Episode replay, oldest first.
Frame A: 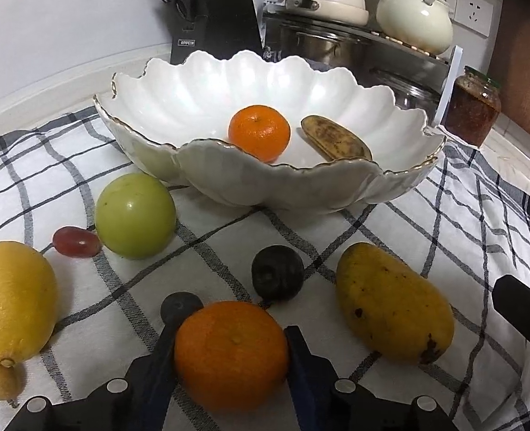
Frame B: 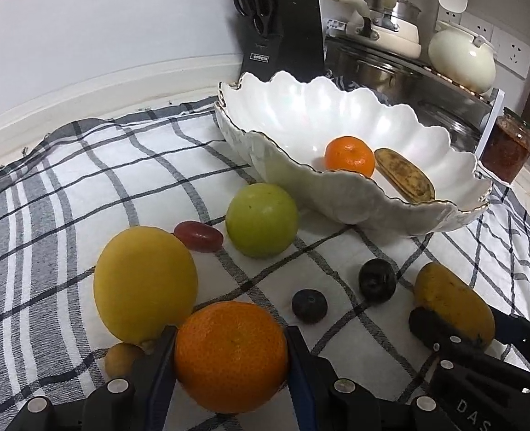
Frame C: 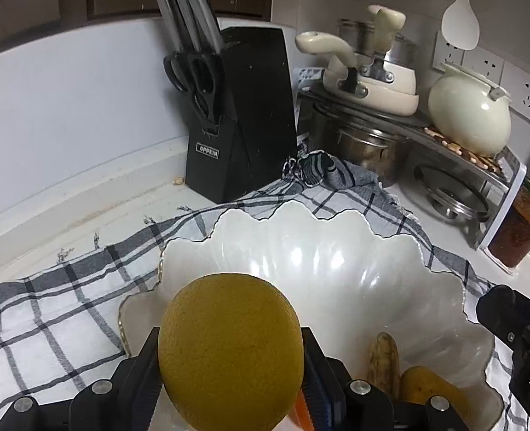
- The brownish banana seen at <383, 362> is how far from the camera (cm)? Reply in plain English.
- The brownish banana seen at <383, 362> sits about 18.0 cm away.
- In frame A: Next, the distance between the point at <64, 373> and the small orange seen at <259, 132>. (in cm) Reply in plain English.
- It comes to 19.7 cm.
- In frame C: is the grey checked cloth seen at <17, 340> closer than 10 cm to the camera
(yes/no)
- No.
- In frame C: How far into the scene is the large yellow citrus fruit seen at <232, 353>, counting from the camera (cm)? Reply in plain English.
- 7.2 cm or so.
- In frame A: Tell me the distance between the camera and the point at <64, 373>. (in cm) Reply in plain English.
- Approximately 9.5 cm.
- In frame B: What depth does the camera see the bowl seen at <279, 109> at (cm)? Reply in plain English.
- I'd say 33.6 cm.
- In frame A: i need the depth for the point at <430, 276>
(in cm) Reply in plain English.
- About 17.3 cm from the camera.
